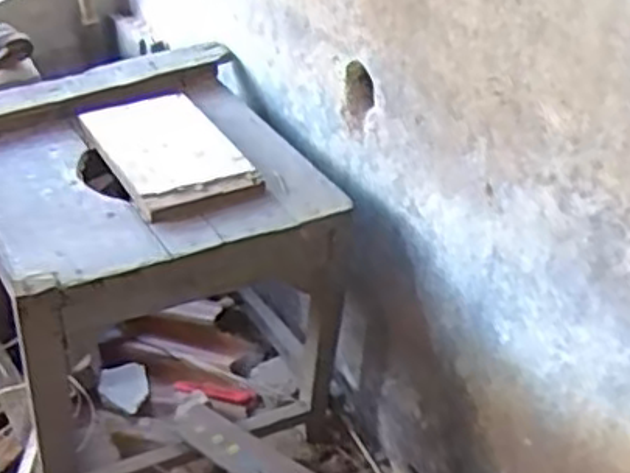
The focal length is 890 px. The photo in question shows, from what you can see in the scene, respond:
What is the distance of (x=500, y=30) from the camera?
0.89 metres

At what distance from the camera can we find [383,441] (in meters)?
1.33

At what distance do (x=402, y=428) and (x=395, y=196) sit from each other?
0.37 meters

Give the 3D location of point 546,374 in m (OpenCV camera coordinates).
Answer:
(0.251, 0.150, 0.975)

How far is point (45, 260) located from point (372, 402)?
547mm

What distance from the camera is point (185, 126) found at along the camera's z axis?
1.18m

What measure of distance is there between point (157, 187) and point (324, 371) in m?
0.40

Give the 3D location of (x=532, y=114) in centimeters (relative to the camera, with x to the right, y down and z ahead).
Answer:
(21.2, -11.9, 88.1)

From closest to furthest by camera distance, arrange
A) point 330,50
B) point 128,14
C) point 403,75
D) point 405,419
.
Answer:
1. point 403,75
2. point 330,50
3. point 405,419
4. point 128,14

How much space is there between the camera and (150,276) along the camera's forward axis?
990mm

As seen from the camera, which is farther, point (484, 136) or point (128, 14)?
point (128, 14)

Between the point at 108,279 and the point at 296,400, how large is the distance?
1.456 feet

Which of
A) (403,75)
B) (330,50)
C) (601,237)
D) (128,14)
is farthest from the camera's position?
(128,14)

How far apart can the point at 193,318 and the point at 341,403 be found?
0.29m

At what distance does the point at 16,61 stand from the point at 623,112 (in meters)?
0.87

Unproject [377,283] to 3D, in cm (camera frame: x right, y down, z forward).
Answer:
(8.5, 6.6, 122.9)

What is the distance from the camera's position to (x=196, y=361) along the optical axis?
1.46 m

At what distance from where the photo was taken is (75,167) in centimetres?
114.2

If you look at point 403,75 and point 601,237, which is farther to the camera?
point 403,75

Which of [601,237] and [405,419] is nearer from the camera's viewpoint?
[601,237]

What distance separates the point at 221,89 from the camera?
1.34m

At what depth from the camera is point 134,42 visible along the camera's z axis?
153.2 cm

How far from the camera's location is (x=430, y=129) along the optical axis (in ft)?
3.37
